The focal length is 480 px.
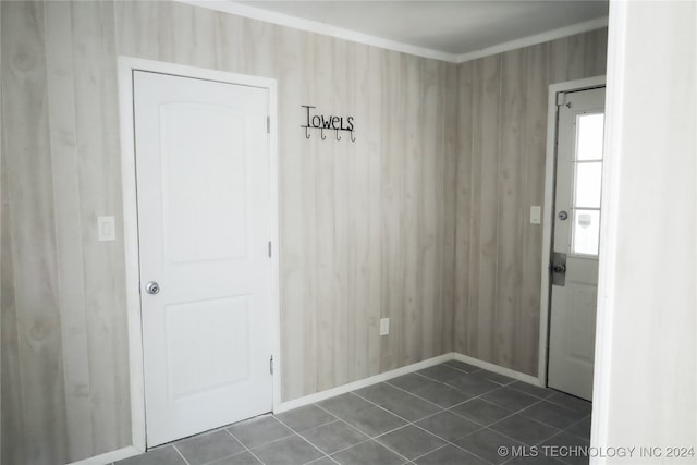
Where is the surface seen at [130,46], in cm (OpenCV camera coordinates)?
(-113, -97, 247)

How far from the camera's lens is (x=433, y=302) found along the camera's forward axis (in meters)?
4.02

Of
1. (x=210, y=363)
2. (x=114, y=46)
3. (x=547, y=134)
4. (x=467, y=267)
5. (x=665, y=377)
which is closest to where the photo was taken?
(x=665, y=377)

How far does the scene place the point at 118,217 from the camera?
2.50 meters

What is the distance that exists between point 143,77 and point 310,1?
105cm

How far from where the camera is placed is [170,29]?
8.49ft

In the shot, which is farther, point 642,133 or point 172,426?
point 172,426

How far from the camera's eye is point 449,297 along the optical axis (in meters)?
4.12

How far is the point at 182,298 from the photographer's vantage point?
2.75 metres

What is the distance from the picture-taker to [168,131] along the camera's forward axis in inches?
104

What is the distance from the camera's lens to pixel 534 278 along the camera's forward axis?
11.7 feet

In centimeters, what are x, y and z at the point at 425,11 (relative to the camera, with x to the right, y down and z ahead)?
(48, -138, 297)

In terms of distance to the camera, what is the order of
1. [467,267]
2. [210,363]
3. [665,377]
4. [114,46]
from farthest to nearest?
[467,267] → [210,363] → [114,46] → [665,377]

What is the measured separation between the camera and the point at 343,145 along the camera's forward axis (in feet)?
11.0

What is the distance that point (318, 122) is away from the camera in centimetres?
322

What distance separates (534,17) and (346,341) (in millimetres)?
2529

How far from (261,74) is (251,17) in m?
0.33

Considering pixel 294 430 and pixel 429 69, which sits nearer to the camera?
pixel 294 430

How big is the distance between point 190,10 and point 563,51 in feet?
8.09

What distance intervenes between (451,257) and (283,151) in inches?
71.4

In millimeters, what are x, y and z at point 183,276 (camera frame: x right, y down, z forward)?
(-950, 251, 2748)

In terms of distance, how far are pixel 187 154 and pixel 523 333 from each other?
8.99 feet

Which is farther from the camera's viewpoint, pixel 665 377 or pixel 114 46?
pixel 114 46
